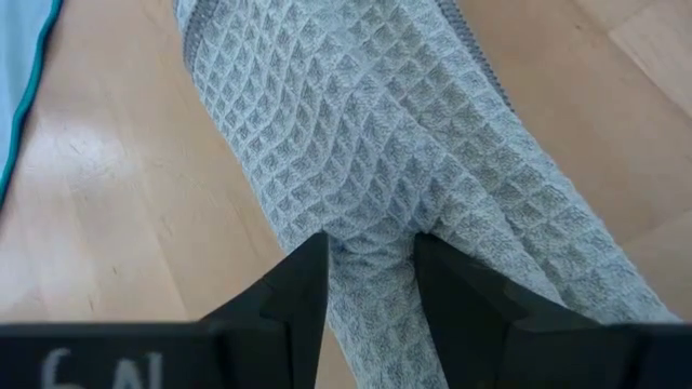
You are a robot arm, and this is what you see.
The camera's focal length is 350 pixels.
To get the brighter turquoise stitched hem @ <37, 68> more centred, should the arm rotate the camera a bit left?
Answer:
Yes.
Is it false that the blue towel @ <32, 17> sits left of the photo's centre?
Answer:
No.
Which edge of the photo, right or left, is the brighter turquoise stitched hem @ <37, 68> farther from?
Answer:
Right.
